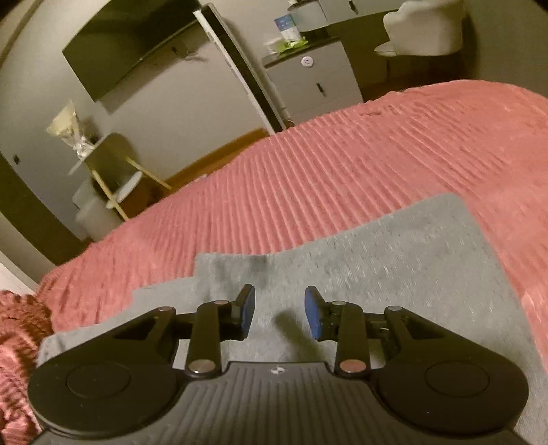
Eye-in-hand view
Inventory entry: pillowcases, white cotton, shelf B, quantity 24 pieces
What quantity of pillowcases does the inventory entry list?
The entry lists 24 pieces.
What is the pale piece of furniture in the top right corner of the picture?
A white chair
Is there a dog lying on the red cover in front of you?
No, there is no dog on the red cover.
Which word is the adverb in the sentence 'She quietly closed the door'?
The adverb is 'quietly'.
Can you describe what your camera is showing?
A tilted view of a room shows a grey cloth spread on a red cover, with black gripper fingers in front and a wall, a cabinet and chairs behind.
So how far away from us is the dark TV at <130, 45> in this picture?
About 3.5 ft
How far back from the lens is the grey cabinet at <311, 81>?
About 3.5 ft
